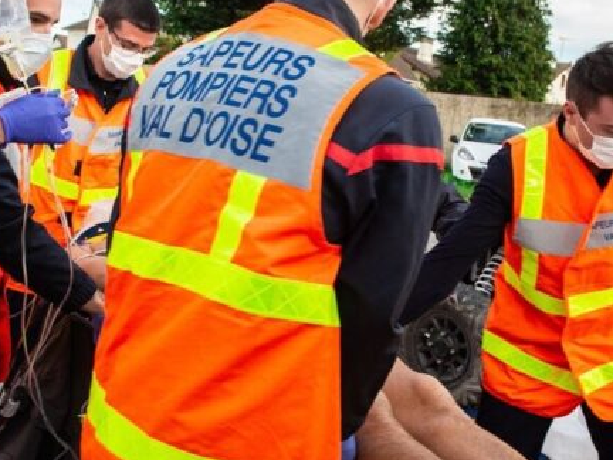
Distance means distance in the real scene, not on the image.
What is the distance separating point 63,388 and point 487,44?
3173 cm

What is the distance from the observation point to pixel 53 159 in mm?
3645

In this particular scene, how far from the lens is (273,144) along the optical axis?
5.05ft

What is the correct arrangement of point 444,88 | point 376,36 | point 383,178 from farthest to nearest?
point 444,88
point 376,36
point 383,178

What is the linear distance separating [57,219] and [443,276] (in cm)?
179

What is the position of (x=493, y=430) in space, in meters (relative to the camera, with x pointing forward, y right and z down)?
(2.94, 0.70, 0.76)

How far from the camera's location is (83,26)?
62954mm

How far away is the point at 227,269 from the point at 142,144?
0.40 m

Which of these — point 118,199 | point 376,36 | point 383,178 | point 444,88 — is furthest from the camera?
point 444,88

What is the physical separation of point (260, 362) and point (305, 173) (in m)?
0.37

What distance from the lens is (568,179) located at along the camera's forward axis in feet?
9.33

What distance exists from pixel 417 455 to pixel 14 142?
4.88 ft

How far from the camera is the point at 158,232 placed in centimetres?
161

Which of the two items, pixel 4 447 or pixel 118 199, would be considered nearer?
pixel 118 199

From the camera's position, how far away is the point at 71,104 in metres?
2.61

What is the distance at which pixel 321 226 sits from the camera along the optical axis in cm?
153

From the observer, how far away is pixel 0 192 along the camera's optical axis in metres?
2.44

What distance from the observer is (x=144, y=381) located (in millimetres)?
1607

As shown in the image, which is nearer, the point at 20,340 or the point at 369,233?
the point at 369,233

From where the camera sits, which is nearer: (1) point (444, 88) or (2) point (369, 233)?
(2) point (369, 233)

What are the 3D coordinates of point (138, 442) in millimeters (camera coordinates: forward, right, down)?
(1605, -337, 427)

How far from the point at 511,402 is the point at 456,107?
2330 cm

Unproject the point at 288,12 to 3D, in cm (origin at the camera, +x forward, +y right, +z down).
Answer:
(177, -4, -49)
